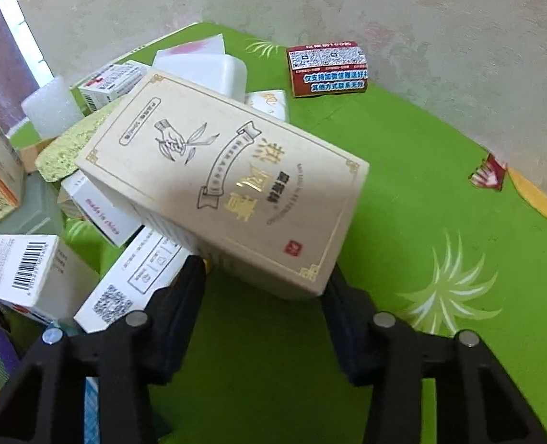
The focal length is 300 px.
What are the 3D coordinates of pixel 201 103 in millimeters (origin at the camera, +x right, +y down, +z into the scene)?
(-26, -42, 98)

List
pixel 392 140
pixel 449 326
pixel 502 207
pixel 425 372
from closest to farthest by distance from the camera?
pixel 425 372 < pixel 449 326 < pixel 502 207 < pixel 392 140

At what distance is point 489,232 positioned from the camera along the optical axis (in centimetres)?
13.9

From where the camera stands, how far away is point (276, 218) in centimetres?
9.1

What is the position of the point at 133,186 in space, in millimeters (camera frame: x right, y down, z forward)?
(-45, -11, 87)

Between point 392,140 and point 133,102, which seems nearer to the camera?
point 133,102

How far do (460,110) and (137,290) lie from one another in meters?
0.244

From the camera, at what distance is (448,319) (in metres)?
0.119

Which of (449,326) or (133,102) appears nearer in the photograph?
(133,102)

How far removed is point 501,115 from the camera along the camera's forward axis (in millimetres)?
153

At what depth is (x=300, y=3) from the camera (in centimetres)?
23.1

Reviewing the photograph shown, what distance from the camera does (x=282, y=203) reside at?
0.304 ft

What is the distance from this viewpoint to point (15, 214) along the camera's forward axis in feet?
0.492

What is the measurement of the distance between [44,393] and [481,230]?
203 millimetres

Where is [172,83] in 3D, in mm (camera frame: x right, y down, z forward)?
(-38, -52, 98)

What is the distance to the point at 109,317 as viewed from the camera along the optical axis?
4.78 inches

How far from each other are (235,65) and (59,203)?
144 millimetres

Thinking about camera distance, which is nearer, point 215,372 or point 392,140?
point 215,372

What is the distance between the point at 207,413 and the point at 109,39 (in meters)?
0.447

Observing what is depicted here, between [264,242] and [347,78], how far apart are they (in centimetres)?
17.5

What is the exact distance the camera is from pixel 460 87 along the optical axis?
169 mm

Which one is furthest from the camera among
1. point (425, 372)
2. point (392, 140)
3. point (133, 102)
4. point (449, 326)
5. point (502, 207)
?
point (392, 140)

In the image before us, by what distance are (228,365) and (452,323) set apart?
107 millimetres
